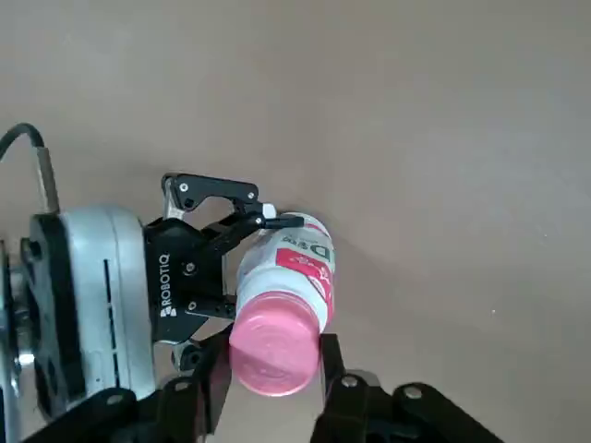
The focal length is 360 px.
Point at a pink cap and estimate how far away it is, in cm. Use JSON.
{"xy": [273, 339], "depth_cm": 14.5}
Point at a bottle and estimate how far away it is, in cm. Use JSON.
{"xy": [286, 294], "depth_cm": 16.0}
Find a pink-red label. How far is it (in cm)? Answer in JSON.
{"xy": [317, 271], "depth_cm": 19.5}
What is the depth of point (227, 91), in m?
0.33
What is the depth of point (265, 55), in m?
0.32
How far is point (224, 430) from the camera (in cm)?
38.1
